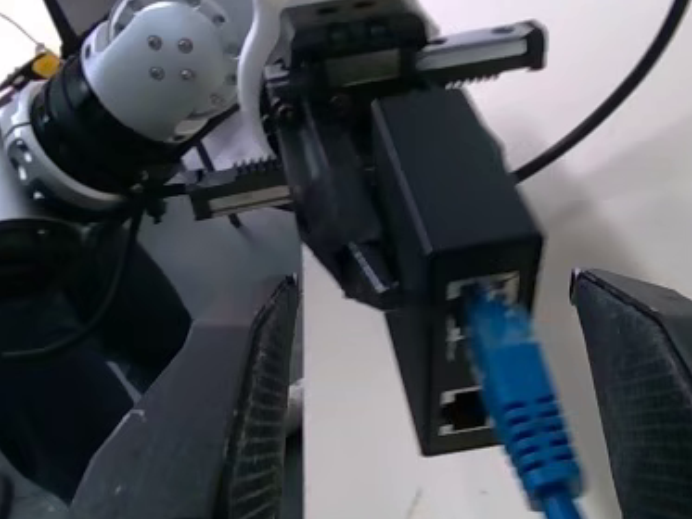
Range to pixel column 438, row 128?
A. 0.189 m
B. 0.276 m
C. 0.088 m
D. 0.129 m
D. 0.129 m
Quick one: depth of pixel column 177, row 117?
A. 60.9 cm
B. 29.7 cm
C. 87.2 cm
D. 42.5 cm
B. 29.7 cm
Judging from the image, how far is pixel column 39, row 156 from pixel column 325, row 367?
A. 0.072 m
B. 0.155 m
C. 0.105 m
B. 0.155 m
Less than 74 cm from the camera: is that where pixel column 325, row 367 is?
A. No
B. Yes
B. Yes
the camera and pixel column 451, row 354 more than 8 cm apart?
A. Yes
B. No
A. Yes
